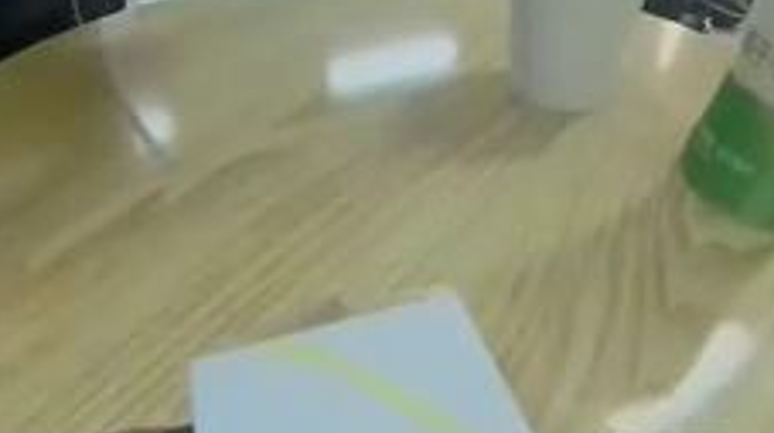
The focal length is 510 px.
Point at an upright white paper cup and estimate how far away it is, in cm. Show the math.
Position in the image: (584, 15)
Edge pixels: (509, 15), (639, 15)
Size in pixels = 639 - 509 = 130 px
Physical size: about 6.1 cm
Depth = focal length * physical size / size in pixels = 510 * 6.1 / 130 = 23.9 cm
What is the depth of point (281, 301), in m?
0.165
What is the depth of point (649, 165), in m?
0.227
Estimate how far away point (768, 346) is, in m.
0.150
